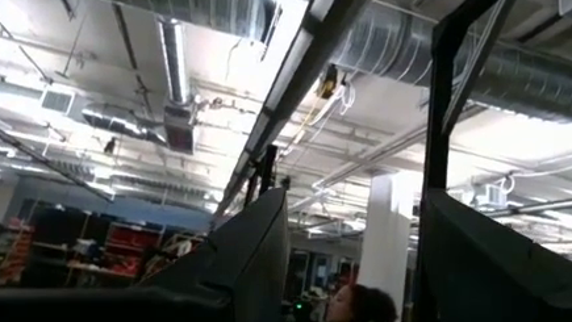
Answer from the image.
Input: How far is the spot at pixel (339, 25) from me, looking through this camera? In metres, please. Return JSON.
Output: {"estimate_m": 1.649}
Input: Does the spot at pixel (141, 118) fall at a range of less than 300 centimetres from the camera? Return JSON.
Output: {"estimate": false}
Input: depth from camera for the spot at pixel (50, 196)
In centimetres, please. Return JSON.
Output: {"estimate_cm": 551.7}
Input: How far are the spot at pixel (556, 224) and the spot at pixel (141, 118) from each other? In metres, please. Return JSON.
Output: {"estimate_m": 5.103}
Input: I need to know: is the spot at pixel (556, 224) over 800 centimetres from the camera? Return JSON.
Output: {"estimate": false}
